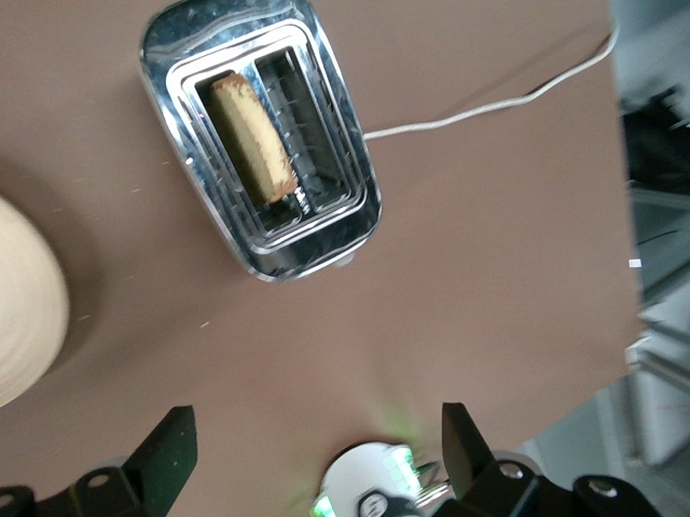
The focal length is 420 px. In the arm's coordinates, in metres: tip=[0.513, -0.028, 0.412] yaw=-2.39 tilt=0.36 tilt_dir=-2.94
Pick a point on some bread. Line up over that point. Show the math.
Bread: at (250, 139)
Going straight down, the gripper lands at: (254, 254)
Error right in the picture ≈ 0.001 m
Error up in the picture ≈ 0.099 m
Picture right, in the arm's axes = (cos(yaw), sin(yaw)) = (cos(-2.39), sin(-2.39)) = (-0.731, -0.683)
Picture up, in the arm's axes = (-sin(yaw), cos(yaw)) = (0.683, -0.731)
Move = error right * picture right + error up * picture up = 0.001 * (-0.731, -0.683) + 0.099 * (0.683, -0.731) = (0.067, -0.073) m
Target = tip + move = (0.513, -0.028) + (0.067, -0.073) = (0.580, -0.101) m
Distance to move = sqrt(0.067^2 + (-0.073)^2) = 0.099 m
Lined up to begin with (within 0.02 m)? 0.099 >= 0.02, so no
